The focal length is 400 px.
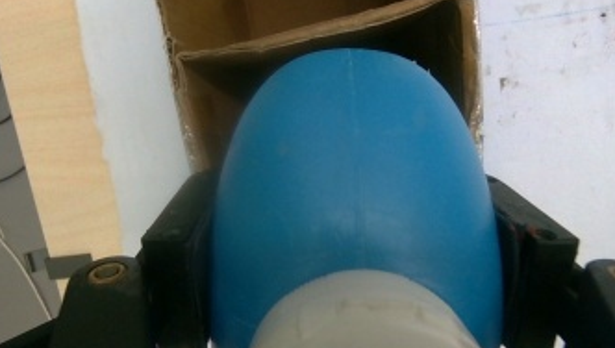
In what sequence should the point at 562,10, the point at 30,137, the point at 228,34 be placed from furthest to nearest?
the point at 30,137 → the point at 562,10 → the point at 228,34

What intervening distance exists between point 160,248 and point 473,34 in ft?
0.366

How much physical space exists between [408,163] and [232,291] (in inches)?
1.57

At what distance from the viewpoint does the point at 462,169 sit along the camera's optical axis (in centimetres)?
7.9

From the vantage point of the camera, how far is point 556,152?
0.294m

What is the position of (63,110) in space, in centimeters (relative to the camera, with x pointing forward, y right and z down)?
(32.7, -20.2, -5.3)

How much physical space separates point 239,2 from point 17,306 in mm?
1271

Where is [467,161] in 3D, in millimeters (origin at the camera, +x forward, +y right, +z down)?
(81, 32, -2)

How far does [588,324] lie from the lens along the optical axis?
6.6 centimetres

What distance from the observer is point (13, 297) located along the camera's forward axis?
3.696 ft

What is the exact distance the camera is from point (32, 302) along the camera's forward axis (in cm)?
112.5

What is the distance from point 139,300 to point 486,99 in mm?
284

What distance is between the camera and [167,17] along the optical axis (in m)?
0.132

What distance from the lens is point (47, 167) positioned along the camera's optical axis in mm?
340

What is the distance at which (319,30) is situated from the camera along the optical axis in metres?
0.129

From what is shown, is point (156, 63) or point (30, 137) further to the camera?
point (30, 137)

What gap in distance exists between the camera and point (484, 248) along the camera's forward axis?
0.076m

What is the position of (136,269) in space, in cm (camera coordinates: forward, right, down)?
(6.9, -3.0, 1.6)

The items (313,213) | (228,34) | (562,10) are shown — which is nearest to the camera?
(313,213)

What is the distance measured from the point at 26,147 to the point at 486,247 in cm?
38.1

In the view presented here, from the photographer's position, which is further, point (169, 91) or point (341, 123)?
point (169, 91)

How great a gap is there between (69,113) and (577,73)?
38.8cm
